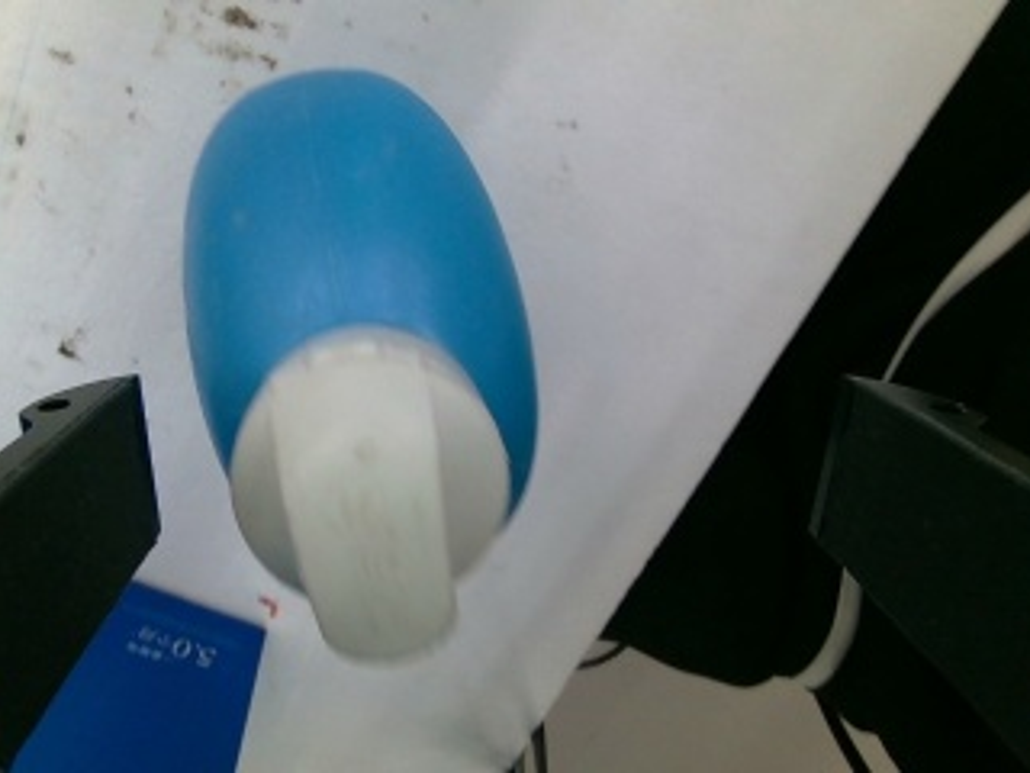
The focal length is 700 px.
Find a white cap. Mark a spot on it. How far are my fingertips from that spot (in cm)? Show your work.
Where the fingertips would meet: at (481, 433), depth ≈ 11.4 cm
White cap: at (368, 484), depth ≈ 7.2 cm
Forward = object depth - fingertip depth = 7.2 - 11.4 = -4.2 cm
Right of the fingertips ≈ -1.5 cm
Down from the fingertips ≈ 0.3 cm
Distance = √(forward² + right² + down²) = √((-4.2)² + (-1.5)² + 0.3²) = 4.5 cm
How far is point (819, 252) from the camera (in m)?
0.27
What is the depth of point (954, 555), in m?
0.08
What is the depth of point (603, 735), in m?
1.25
